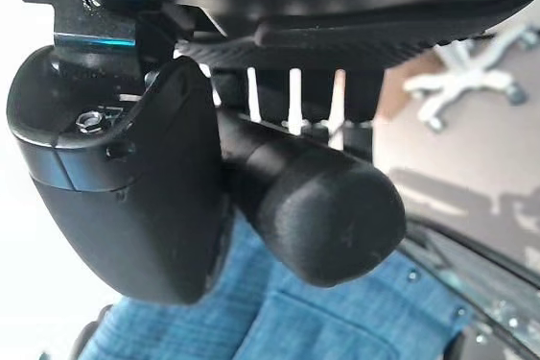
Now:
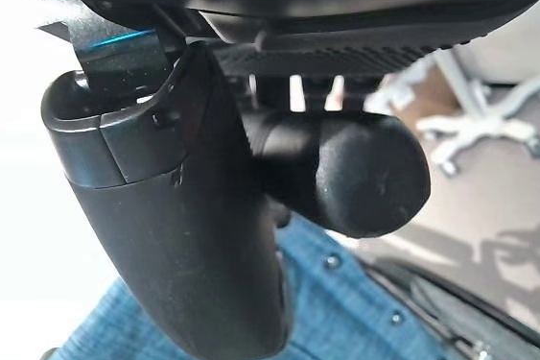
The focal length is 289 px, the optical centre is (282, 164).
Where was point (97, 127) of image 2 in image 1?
moved
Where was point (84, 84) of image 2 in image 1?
moved
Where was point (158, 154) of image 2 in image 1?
moved
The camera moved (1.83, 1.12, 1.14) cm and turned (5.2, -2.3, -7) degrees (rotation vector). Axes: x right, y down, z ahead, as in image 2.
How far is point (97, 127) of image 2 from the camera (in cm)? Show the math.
Match in image 1: it moved, so can't triangulate
Depth by eye ≈ 5.1 cm
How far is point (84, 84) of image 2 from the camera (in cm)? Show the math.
Match in image 1: it moved, so can't triangulate
Depth by eye ≈ 5.7 cm
